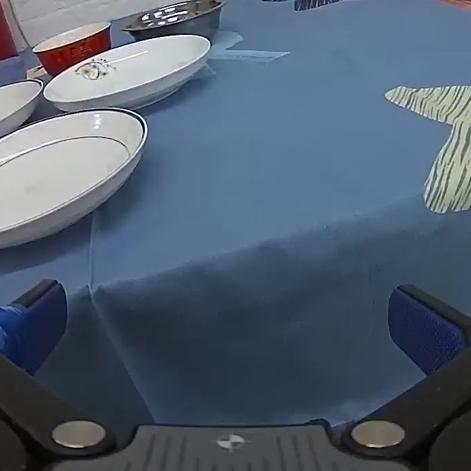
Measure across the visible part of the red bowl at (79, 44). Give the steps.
Actual size ≈ 9.8 cm
Edges: (41, 62), (110, 28)
Size in the image = √((110 − 41)² + (62 − 28)²) = 77 px
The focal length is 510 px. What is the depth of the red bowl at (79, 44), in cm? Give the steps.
Depth = focal length × actual size ÷ size in the image = 510 × 9.8 ÷ 77 = 64.9 cm
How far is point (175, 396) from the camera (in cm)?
27.4
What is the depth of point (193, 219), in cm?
29.4
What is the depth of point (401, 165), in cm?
29.7
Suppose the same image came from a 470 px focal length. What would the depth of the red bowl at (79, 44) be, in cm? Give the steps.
Depth = focal length × actual size ÷ size in the image = 470 × 9.8 ÷ 77 = 59.8 cm
